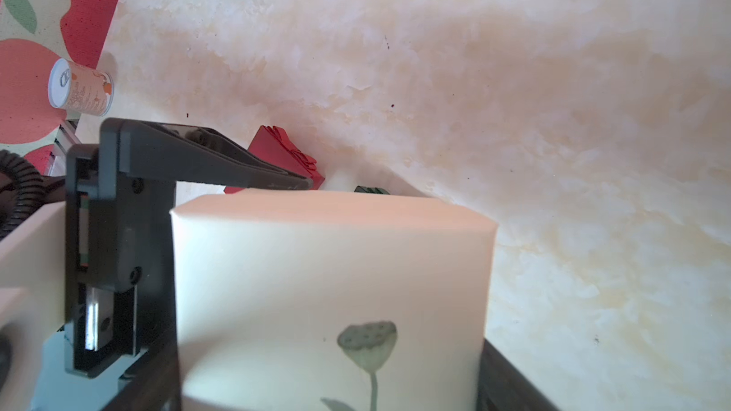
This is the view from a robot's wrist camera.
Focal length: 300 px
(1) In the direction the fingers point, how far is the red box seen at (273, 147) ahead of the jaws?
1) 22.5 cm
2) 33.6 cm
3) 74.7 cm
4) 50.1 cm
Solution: 1
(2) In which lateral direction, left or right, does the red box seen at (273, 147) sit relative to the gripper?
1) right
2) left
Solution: 2
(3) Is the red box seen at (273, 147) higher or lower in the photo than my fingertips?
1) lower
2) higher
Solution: 2
